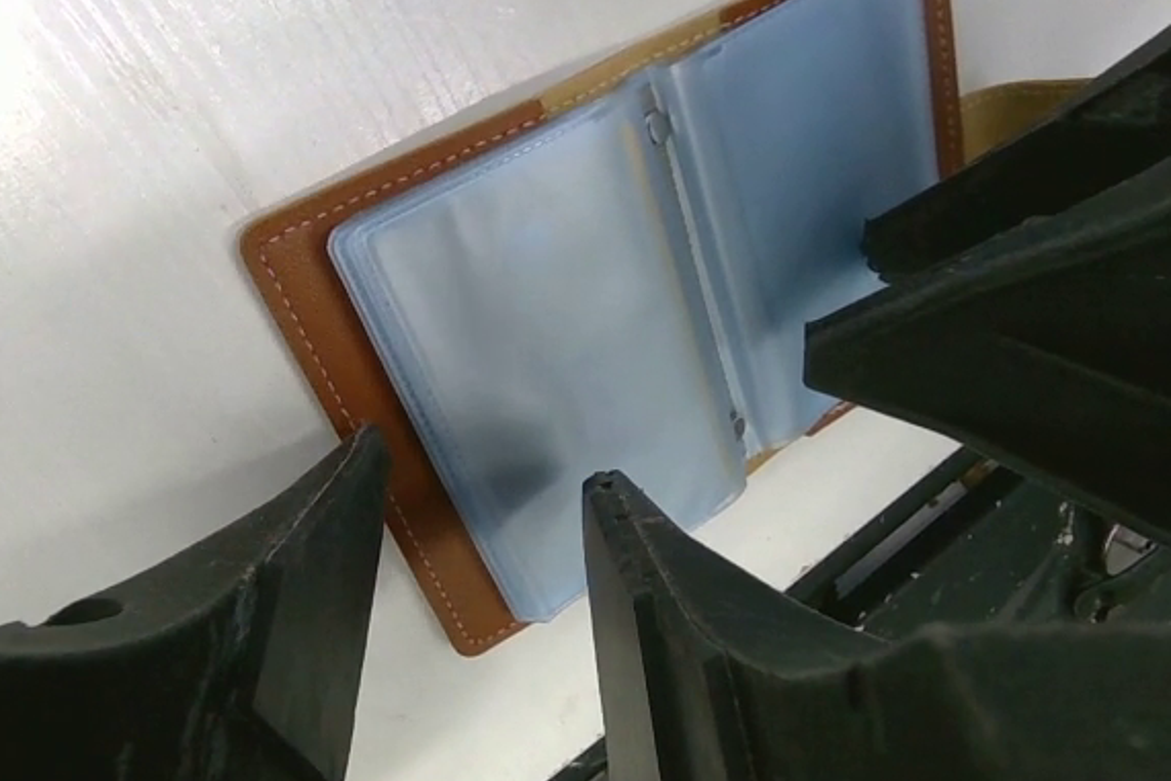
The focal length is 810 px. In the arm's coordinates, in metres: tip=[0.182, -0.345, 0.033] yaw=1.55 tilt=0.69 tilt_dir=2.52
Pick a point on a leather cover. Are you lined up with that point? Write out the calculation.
Leather cover: at (284, 244)
Going straight down, the gripper lands at: (460, 462)
Offset right in the image ~ -0.030 m
Offset up in the image ~ 0.045 m
Image right, in the arm's axes = (cos(yaw), sin(yaw)) = (cos(1.55), sin(1.55)) = (0.021, 1.000)
Image up, in the arm's axes = (-sin(yaw), cos(yaw)) = (-1.000, 0.021)
Move = offset right * image right + offset up * image up = -0.030 * (0.021, 1.000) + 0.045 * (-1.000, 0.021) = (-0.046, -0.029) m
New position = tip + move = (0.182, -0.345) + (-0.046, -0.029) = (0.136, -0.374) m
Distance to move = sqrt((-0.046)**2 + (-0.029)**2) = 0.054 m
Lined up (within 0.02 m)? 0.054 >= 0.02, so no
